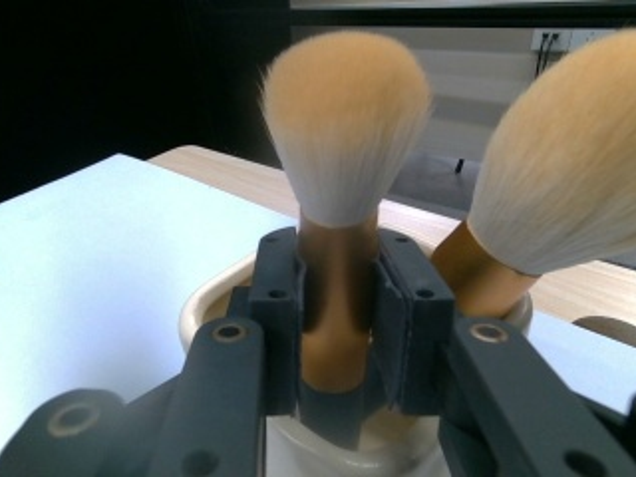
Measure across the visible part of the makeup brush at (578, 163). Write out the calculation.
Real size: about 3.9 cm
Endpoints: (538, 80), (621, 252)
Size in pixels = sqrt((621 - 538)^2 + (252 - 80)^2) = 191 px
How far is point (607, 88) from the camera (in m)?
0.08
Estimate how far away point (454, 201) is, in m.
1.61
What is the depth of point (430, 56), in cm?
129.3
